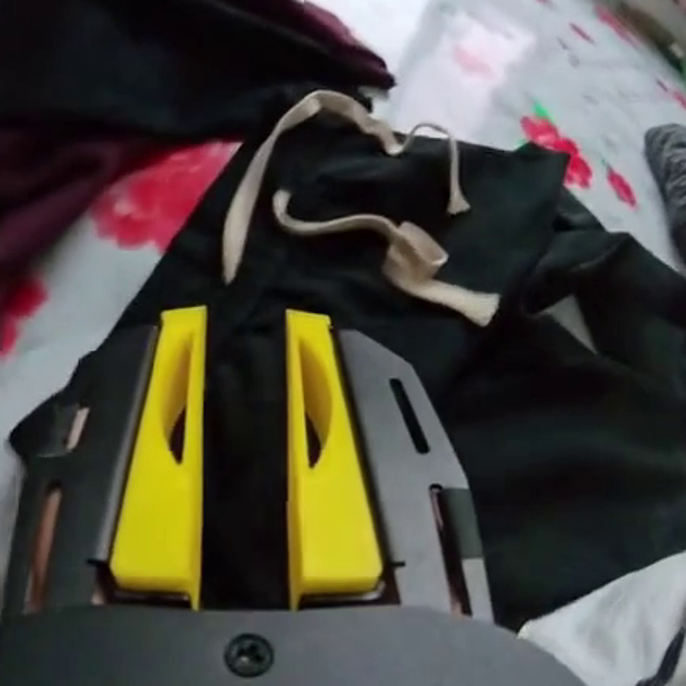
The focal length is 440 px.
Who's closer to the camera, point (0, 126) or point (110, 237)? Point (0, 126)
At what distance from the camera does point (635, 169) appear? ~31.8 in
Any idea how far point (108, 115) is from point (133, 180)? ~3.0 in
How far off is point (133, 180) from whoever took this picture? ~14.0 in
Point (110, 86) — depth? ~11.3 in
